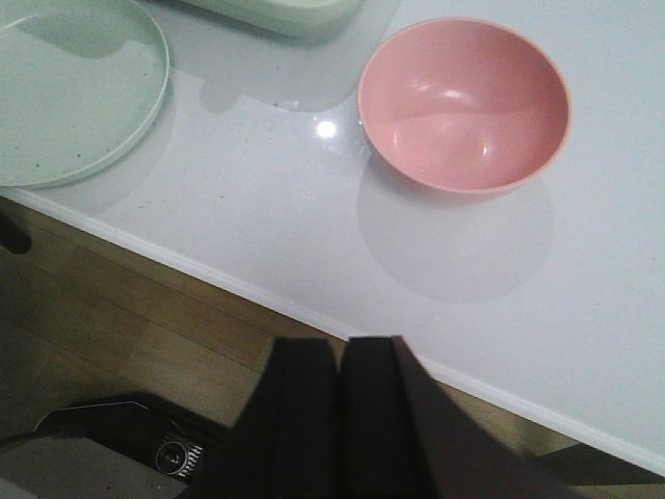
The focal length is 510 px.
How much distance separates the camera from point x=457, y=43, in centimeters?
Estimated at 36.1cm.
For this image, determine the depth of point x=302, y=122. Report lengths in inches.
Around 15.4in.
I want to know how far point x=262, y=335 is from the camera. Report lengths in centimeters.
114.7cm.
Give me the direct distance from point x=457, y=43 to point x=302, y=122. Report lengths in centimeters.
Straight line: 12.4cm.
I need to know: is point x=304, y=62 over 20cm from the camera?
yes
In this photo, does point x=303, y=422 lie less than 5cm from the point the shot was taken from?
no
